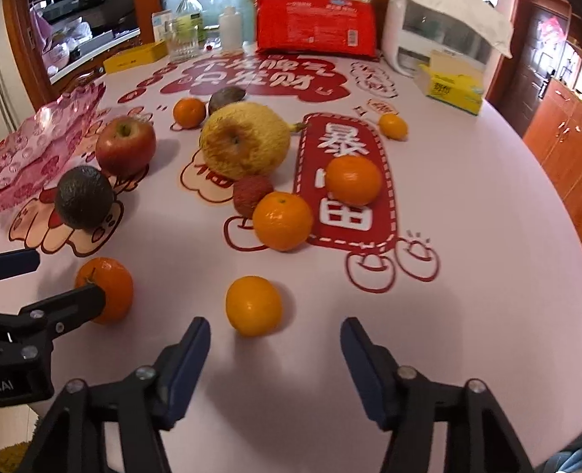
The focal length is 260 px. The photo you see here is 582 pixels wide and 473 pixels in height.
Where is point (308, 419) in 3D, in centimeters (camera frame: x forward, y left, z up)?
(12.0, -1.2, -10.3)

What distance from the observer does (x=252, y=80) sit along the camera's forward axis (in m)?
0.38

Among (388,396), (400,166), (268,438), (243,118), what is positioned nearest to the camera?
(388,396)

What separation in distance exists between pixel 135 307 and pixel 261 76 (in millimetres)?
416

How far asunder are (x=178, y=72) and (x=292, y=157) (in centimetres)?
39.8

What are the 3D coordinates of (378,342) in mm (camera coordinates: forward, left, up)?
(149, -57, -67)

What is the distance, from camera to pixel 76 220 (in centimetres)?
15.6

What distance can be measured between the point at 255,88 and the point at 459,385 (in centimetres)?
43.5

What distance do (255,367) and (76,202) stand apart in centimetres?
18.4

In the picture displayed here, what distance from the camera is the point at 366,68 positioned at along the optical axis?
472 millimetres

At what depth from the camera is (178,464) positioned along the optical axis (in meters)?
0.09

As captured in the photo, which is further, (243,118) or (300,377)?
(243,118)

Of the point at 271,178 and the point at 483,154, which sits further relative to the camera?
the point at 483,154

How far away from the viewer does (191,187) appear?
0.22 m

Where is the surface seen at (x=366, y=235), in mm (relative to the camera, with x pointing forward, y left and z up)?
(198, -60, 1)

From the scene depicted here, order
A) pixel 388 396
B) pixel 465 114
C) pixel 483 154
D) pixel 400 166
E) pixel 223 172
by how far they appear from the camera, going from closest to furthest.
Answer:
pixel 388 396 → pixel 223 172 → pixel 400 166 → pixel 483 154 → pixel 465 114

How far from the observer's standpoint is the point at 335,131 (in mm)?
284

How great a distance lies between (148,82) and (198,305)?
0.49 metres

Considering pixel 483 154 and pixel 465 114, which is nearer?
pixel 483 154

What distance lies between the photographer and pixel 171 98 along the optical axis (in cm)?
33.8

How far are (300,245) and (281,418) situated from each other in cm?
11.9

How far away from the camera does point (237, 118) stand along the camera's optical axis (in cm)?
17.2

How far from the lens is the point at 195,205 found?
206 millimetres
